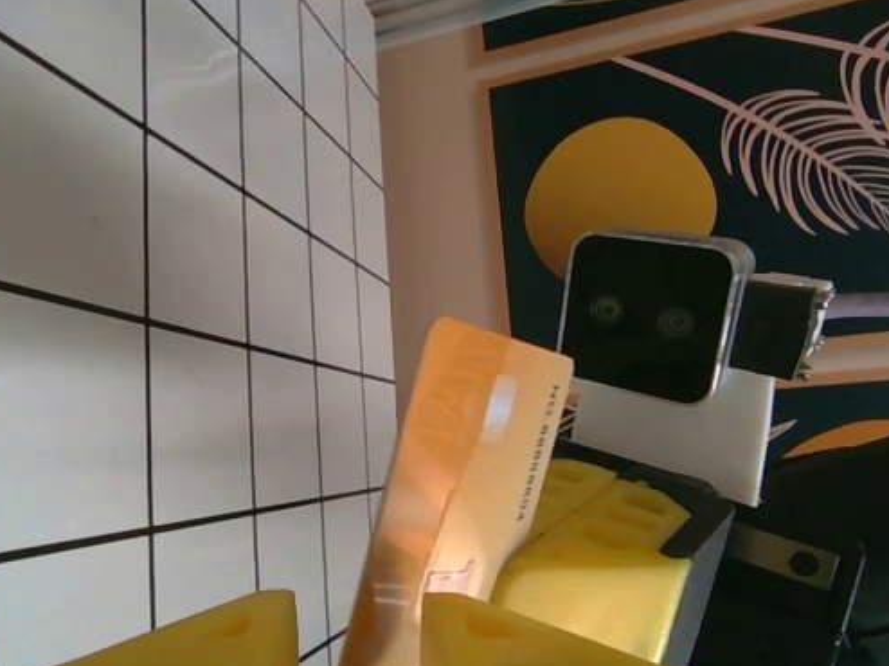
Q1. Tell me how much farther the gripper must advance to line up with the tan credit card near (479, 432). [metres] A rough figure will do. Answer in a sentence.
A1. The approach depth from the fingertips to the tan credit card near (479, 432) is about 0.02m.

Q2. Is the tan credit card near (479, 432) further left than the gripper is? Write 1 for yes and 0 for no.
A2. 0

